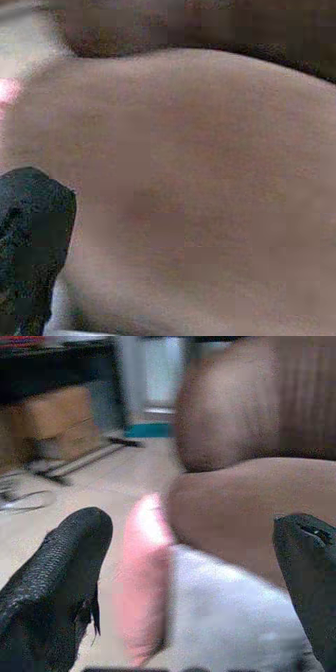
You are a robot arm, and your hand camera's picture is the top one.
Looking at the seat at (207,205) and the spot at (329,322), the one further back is the seat at (207,205).
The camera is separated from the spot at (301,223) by 44.4 cm.
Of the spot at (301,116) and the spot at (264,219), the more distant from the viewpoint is the spot at (301,116).
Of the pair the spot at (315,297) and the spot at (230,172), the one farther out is the spot at (230,172).
